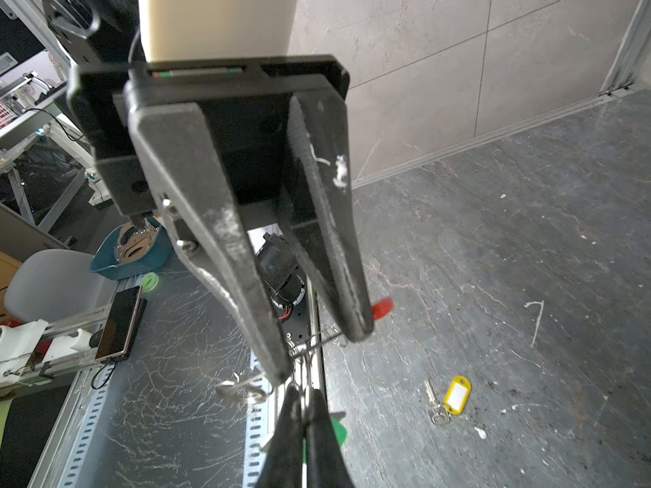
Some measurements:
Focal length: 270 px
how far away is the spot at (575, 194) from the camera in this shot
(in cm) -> It's roughly 49.6 centimetres from the lens.
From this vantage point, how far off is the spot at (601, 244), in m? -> The spot at (601, 244) sits about 0.438 metres away.
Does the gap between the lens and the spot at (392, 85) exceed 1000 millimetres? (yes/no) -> No
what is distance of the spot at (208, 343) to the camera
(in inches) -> 21.1 inches from the camera.
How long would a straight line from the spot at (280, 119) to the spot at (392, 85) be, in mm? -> Around 589 millimetres, point to point.
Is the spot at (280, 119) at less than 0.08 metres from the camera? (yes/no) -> No
